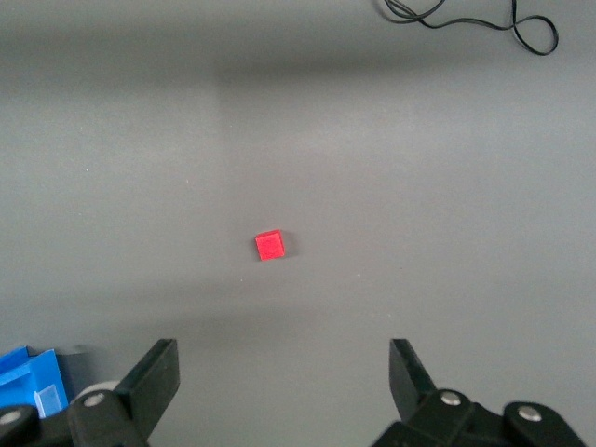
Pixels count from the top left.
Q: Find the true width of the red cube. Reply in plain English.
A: Around 1.6 inches, I'd say.
